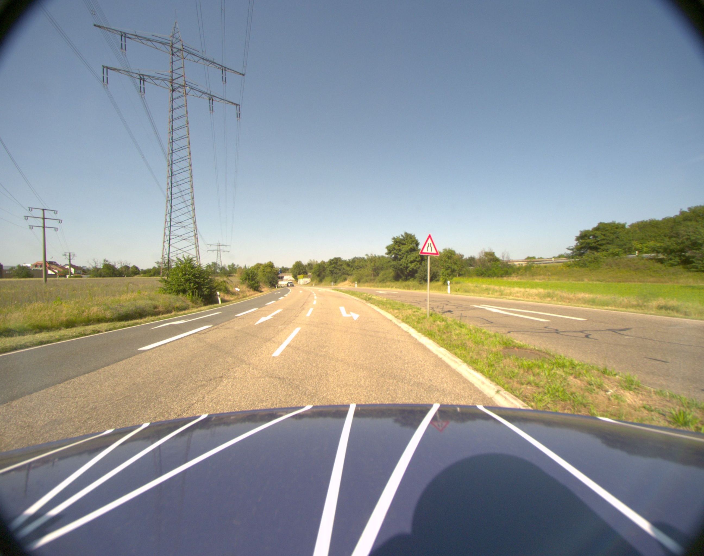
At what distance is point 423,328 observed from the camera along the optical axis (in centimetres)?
739

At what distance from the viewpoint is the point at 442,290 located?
2756 centimetres

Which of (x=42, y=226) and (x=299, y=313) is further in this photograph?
(x=42, y=226)

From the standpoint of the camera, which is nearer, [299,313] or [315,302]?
[299,313]

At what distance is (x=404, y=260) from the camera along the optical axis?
3889 centimetres

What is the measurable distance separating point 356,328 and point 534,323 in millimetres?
6038

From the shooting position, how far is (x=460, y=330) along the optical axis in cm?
656

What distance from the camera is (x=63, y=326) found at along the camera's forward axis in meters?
9.48

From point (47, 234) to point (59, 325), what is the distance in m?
72.3

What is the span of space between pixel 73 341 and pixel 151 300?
31.3 feet

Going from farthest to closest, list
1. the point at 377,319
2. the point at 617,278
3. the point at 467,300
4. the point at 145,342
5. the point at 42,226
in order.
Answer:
the point at 42,226
the point at 617,278
the point at 467,300
the point at 377,319
the point at 145,342

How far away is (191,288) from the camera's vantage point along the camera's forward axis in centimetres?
2030

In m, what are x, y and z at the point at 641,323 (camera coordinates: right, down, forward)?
(9.16, 1.36, 7.86)

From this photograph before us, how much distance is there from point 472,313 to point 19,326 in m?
17.1

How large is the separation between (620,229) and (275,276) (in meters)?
96.5

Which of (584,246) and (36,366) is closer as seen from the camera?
(36,366)

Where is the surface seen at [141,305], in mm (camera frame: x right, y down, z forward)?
(-12123, 1428, 14129)

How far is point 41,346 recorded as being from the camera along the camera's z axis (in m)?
7.04

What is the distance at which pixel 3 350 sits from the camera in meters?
6.58

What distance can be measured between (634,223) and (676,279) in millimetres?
53427

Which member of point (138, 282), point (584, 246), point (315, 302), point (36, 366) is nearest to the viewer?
point (36, 366)

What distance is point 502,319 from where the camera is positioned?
9.27 metres

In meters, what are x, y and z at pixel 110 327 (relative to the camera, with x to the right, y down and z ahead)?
(-10.14, 1.95, 10.31)
